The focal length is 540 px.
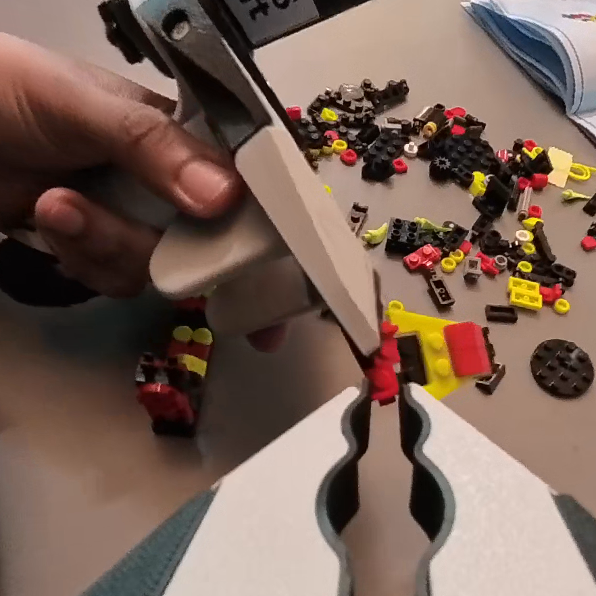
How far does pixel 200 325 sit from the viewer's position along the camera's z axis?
0.831 ft

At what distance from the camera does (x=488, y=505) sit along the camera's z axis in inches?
3.21

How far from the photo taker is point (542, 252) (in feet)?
0.964

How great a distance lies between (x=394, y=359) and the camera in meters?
0.153

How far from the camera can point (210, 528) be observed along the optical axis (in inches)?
3.28

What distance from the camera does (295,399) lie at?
23.7 cm

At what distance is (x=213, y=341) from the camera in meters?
0.256

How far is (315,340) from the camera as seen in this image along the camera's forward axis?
0.845ft

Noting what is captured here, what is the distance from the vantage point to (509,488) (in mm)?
86
